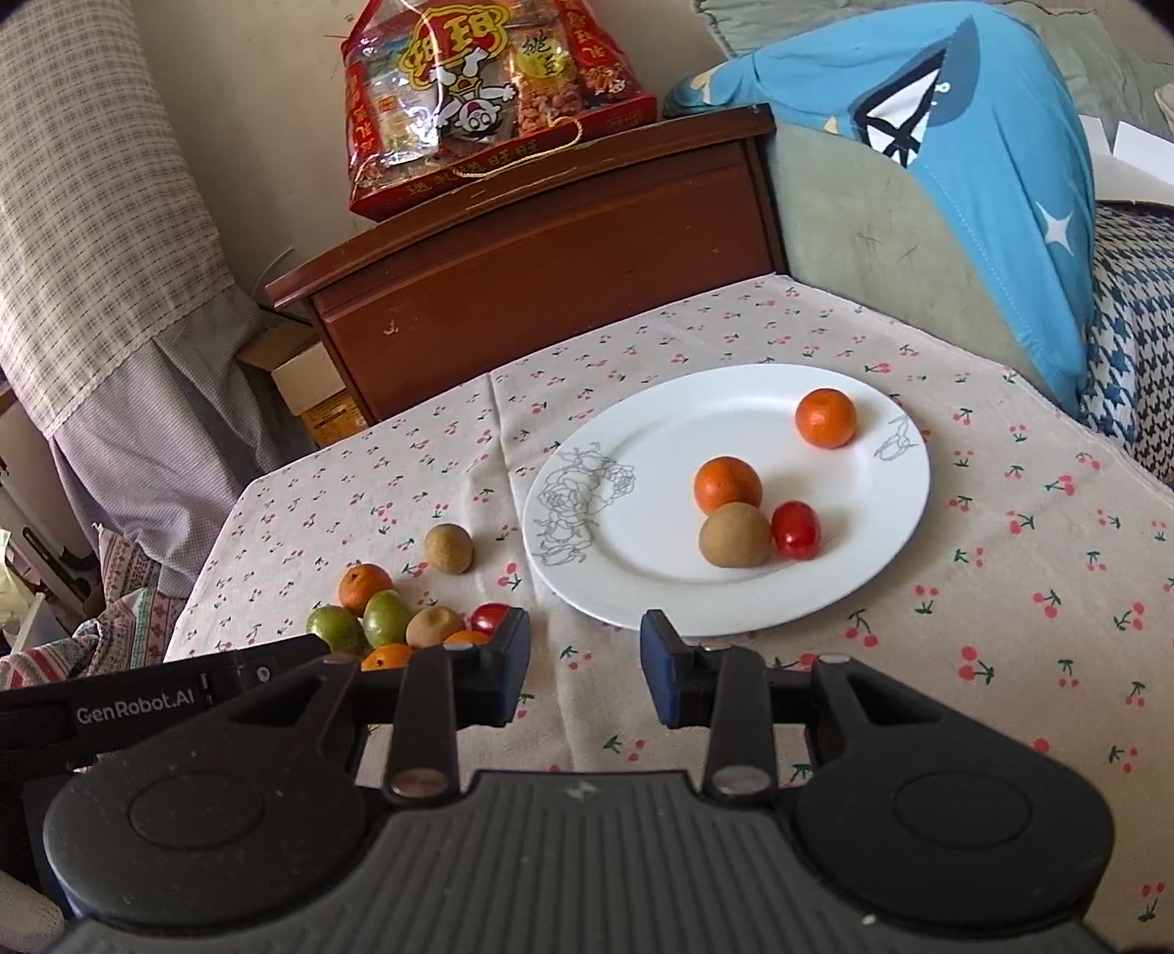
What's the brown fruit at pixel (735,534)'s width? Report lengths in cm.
2.9 centimetres

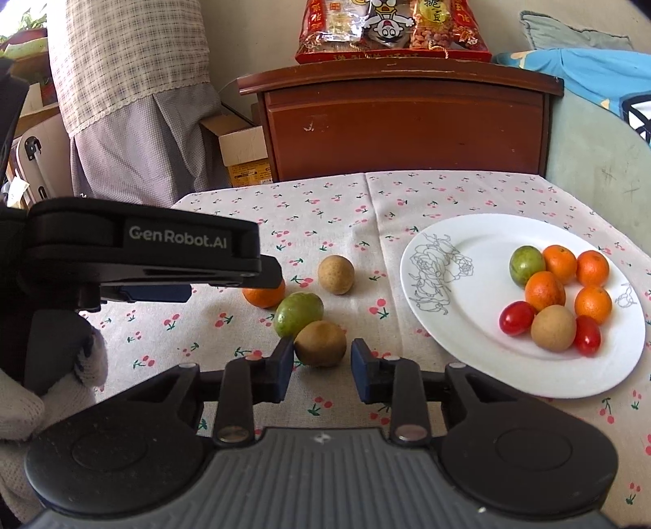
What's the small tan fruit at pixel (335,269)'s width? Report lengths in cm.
2.6 centimetres

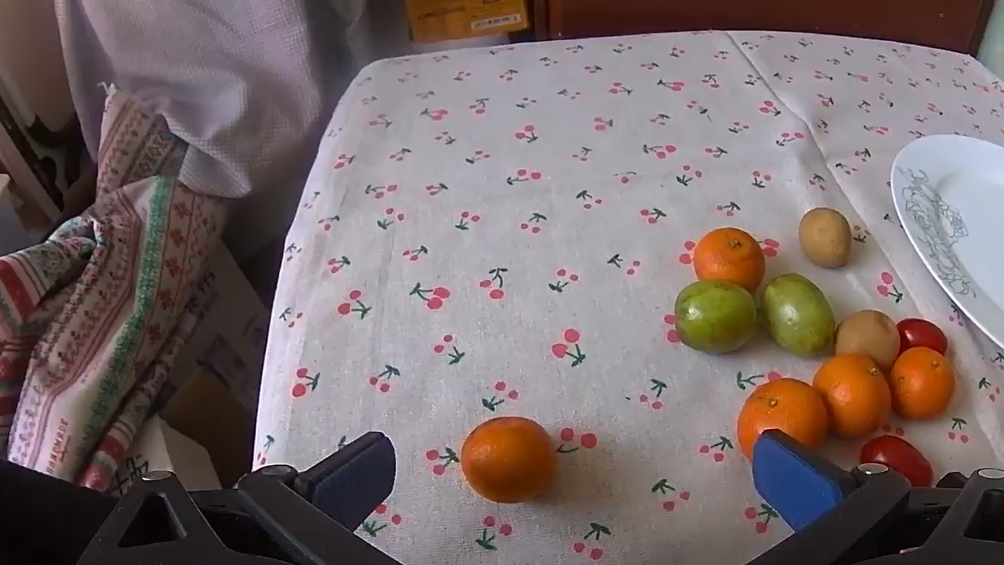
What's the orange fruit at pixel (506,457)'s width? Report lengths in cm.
3.1 centimetres

